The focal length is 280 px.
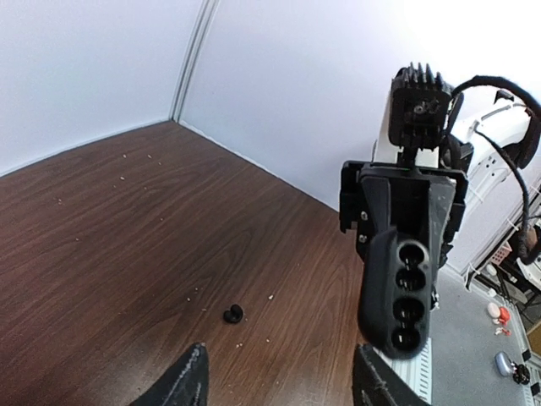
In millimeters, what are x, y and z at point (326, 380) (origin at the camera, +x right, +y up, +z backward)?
(65, -224, -330)

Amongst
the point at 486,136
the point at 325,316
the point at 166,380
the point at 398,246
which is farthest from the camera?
the point at 325,316

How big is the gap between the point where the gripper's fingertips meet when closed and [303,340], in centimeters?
30.9

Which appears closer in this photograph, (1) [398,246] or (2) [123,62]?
(1) [398,246]

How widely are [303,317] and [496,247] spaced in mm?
606

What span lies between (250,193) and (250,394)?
0.431 m

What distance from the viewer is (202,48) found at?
28.71 inches

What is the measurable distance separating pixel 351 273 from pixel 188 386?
50.0 centimetres

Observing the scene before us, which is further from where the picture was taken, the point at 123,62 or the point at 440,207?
the point at 123,62

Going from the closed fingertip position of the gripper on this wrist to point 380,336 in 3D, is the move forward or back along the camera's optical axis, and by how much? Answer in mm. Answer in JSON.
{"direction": "forward", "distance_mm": 21}

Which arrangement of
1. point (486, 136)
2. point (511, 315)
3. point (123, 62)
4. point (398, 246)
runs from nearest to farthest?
point (398, 246) < point (486, 136) < point (123, 62) < point (511, 315)

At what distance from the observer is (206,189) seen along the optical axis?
0.575m

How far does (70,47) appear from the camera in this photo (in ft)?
1.270

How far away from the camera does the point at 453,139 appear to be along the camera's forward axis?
0.900ft

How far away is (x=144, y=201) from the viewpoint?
1.544 ft

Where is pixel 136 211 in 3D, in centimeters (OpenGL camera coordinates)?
(-24.2, 0.1, -44.5)

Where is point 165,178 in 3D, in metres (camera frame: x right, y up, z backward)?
(-0.232, 0.069, -0.552)

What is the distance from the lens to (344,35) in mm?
590

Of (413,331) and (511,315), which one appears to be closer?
(413,331)

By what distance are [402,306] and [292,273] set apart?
0.359 meters

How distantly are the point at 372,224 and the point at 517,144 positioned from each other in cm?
39.6

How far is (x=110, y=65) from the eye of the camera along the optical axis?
0.506m

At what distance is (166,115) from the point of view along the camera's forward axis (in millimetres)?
803

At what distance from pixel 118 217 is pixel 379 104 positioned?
2.016 ft

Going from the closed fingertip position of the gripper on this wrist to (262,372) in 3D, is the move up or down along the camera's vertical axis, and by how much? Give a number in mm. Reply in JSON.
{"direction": "down", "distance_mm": 144}

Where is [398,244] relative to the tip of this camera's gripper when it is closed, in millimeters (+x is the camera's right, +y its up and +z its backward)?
(64, 35, -51)

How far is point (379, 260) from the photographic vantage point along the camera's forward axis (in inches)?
5.46
